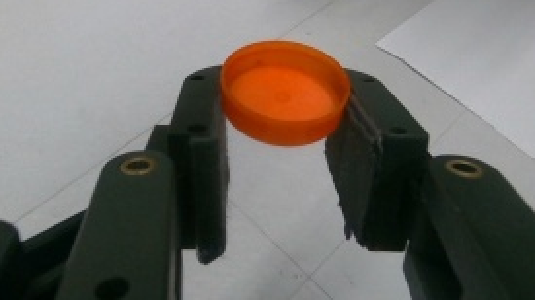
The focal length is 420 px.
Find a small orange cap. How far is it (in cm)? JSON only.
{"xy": [285, 82], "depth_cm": 10.8}
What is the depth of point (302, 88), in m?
0.107
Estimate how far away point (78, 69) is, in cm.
20.6
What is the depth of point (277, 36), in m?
0.220
